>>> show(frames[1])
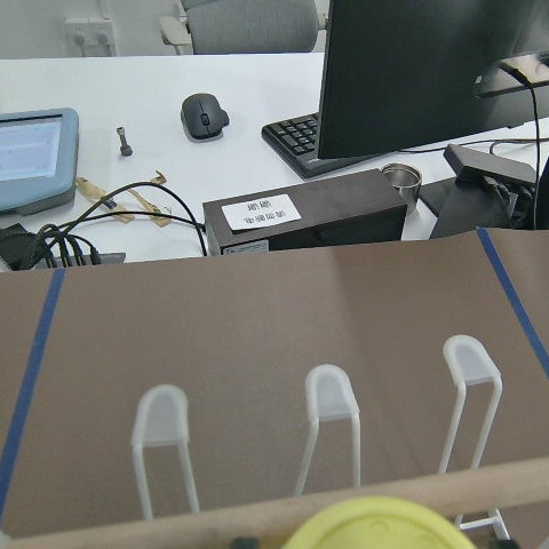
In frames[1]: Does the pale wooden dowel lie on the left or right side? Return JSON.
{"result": "right"}
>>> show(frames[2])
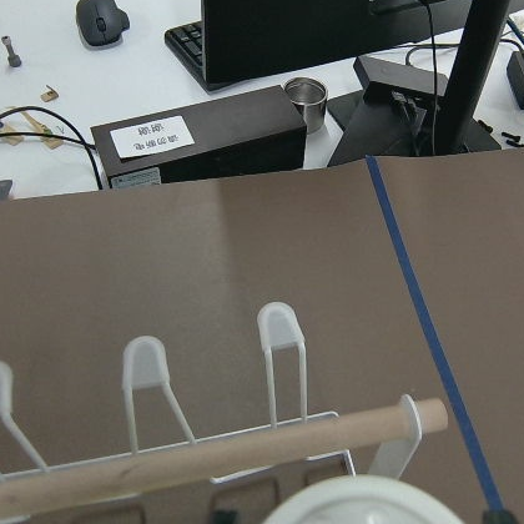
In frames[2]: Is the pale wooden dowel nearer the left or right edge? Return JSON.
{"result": "left"}
